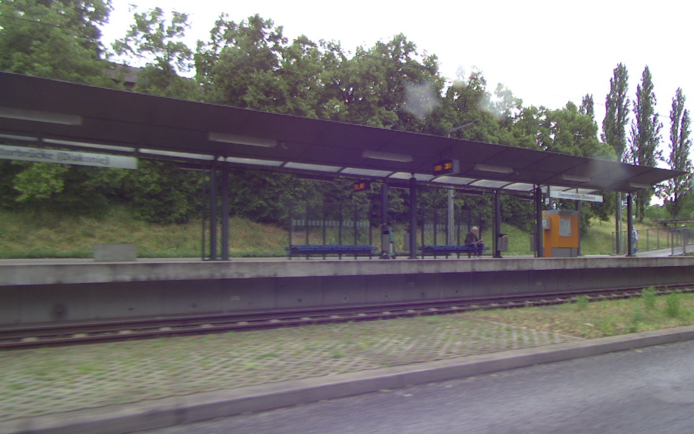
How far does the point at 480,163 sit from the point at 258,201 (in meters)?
22.6

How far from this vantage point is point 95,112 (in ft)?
34.4

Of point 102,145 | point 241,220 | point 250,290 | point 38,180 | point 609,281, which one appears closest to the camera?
point 250,290

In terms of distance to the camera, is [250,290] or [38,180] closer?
[250,290]

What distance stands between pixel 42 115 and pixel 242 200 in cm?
2524

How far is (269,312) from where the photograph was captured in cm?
977

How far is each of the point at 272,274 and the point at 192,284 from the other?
5.55ft

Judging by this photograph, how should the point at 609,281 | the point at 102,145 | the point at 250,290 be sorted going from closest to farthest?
the point at 250,290
the point at 102,145
the point at 609,281

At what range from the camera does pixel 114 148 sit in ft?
41.6

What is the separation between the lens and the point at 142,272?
31.1 ft

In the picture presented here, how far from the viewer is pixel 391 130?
12.6m

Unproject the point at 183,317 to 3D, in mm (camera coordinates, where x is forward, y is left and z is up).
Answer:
(9132, 3021, -1809)

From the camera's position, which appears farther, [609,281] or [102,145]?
[609,281]

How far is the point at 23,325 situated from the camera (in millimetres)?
9039

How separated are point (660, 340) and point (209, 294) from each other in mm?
8593

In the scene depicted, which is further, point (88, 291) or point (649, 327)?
point (88, 291)

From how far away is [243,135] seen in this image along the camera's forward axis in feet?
37.9

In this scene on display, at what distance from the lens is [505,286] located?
14625mm

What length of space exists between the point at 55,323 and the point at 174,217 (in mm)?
23867

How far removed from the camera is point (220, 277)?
10.7 meters

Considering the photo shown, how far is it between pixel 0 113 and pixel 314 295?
23.4 ft

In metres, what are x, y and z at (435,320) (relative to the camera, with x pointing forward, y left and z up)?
(7.89, -1.50, -1.66)

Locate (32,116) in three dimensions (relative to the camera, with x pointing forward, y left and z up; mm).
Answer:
(9748, 5971, 1833)
